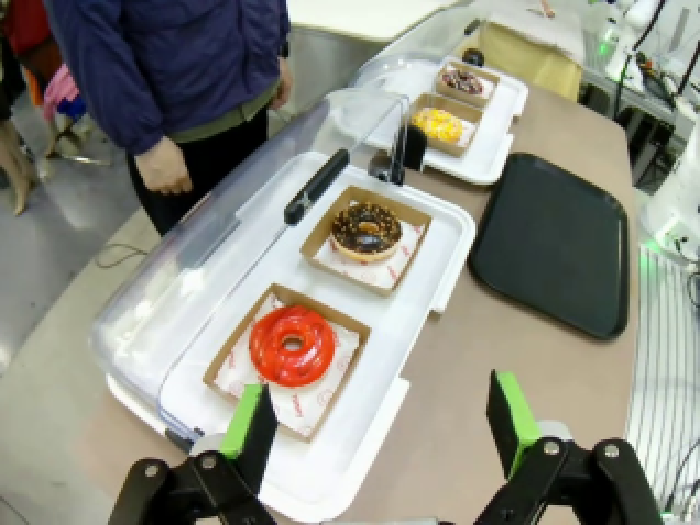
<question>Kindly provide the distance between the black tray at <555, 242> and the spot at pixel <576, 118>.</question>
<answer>50 cm.</answer>
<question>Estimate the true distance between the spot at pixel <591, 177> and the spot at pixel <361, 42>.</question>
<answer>83 cm.</answer>
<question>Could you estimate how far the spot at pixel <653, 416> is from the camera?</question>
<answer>56 cm.</answer>
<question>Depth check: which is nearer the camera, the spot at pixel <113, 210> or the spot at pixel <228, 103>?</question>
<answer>The spot at pixel <228, 103>.</answer>
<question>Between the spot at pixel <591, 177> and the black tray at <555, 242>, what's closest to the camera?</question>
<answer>The black tray at <555, 242>.</answer>
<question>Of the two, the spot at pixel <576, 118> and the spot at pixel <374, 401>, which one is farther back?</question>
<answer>The spot at pixel <576, 118>.</answer>
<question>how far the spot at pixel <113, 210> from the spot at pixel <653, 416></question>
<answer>219 cm.</answer>
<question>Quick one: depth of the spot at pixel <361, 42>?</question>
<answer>111 cm.</answer>
